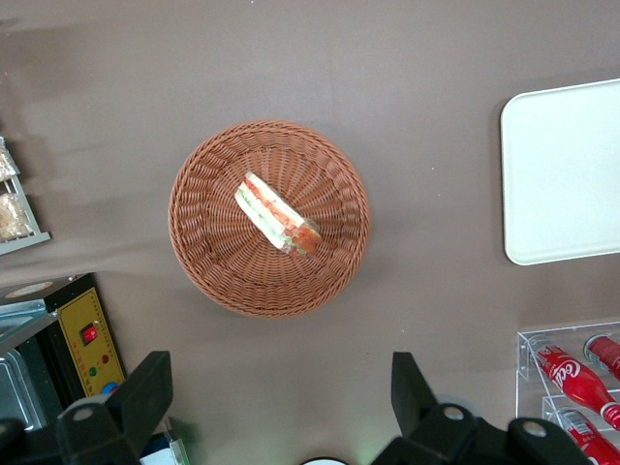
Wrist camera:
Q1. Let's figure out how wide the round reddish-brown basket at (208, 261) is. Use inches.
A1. 11.5 in

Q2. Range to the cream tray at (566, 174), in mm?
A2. 576 mm

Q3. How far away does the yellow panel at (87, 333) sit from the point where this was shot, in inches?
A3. 22.6 in

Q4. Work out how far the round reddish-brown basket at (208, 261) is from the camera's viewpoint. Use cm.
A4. 59.4 cm

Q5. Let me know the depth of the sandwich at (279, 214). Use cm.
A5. 48.9 cm

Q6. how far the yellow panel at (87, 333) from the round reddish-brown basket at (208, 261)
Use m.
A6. 0.213 m

